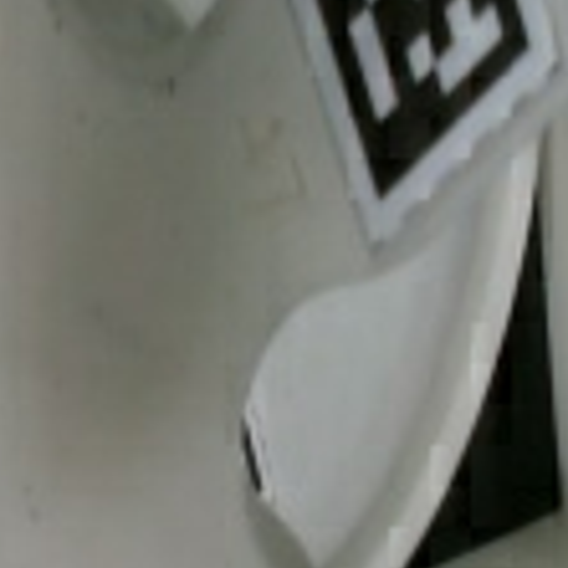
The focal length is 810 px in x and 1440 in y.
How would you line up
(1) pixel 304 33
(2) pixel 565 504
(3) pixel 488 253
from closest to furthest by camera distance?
(1) pixel 304 33, (3) pixel 488 253, (2) pixel 565 504

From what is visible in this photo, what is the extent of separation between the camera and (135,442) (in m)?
0.097

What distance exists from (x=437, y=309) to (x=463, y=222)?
0.048 ft

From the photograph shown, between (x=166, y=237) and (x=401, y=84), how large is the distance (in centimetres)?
2.9

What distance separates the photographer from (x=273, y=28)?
0.297ft

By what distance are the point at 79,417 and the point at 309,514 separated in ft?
0.439

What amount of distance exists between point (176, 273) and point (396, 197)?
0.087ft

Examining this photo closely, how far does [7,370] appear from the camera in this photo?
0.093m

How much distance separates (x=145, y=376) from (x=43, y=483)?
14 mm

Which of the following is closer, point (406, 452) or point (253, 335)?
point (253, 335)

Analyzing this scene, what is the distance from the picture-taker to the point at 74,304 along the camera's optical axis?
0.092 meters

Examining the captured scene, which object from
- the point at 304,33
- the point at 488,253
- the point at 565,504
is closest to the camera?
the point at 304,33

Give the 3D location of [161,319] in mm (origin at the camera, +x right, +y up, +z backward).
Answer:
(-14, -2, -94)

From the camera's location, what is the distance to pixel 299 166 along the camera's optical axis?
0.308 ft

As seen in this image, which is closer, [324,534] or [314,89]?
[314,89]

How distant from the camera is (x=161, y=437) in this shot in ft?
0.319

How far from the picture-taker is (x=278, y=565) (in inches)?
4.13

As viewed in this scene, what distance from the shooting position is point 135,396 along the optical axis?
9.6 centimetres

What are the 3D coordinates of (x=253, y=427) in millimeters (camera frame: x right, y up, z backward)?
(-8, -22, -216)

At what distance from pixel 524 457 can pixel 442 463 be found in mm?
33

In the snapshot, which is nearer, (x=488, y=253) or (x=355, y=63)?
(x=355, y=63)

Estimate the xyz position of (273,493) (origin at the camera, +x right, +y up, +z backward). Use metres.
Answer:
(-0.003, -0.032, -0.220)

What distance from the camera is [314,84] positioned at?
0.092 m
